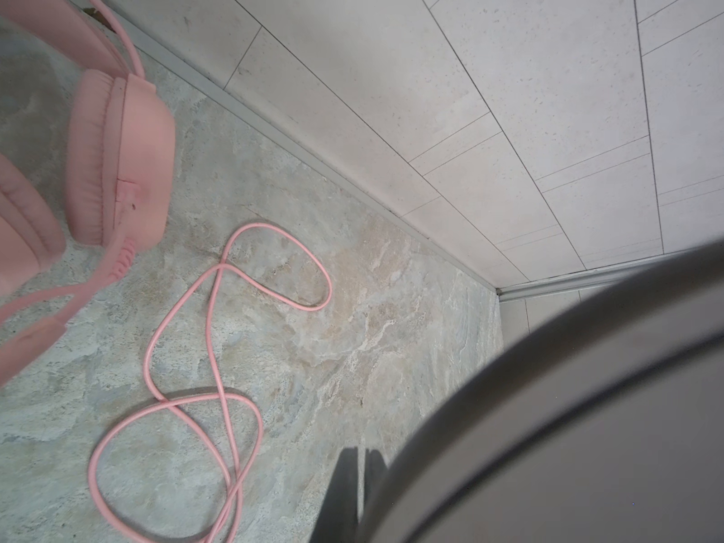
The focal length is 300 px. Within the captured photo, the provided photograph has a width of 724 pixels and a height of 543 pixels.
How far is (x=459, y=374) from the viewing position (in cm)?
57.6

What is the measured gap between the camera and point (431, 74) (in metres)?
0.342

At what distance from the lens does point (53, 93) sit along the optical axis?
23.0 centimetres

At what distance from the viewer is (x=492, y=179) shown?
48.5 cm

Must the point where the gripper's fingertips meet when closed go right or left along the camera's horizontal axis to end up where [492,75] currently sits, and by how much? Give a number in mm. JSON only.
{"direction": "right", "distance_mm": 143}

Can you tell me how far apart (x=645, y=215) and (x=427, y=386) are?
0.470 m

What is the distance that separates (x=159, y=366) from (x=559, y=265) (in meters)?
0.804

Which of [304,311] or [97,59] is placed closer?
[97,59]

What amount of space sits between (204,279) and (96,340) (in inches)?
3.43

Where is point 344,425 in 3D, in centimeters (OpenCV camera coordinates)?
(-2.1, 17.2, 35.3)

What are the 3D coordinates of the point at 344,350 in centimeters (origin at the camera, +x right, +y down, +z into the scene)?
(-2.3, 9.5, 37.9)

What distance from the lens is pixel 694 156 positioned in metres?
0.420

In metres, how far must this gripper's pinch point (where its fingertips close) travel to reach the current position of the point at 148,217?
0.181

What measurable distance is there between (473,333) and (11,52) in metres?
0.713

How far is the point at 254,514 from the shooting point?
260 millimetres

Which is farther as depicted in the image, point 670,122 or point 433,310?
point 433,310

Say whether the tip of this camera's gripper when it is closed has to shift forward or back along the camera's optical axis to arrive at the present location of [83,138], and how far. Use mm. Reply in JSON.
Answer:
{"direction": "forward", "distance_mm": 71}

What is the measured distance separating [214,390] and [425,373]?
33.5cm

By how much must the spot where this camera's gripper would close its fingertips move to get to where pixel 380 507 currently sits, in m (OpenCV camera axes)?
(0.005, -0.017, -0.040)

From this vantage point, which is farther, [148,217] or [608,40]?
[608,40]

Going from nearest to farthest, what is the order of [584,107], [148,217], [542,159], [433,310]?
[148,217]
[584,107]
[542,159]
[433,310]

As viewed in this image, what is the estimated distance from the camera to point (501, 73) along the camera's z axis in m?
0.338

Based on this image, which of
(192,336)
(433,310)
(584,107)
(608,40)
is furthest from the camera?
(433,310)

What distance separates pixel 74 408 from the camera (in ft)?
0.641

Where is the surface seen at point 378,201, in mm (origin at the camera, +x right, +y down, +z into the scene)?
(27, -108, 518)

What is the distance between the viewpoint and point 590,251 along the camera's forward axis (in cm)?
66.3

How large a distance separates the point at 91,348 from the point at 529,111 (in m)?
0.483
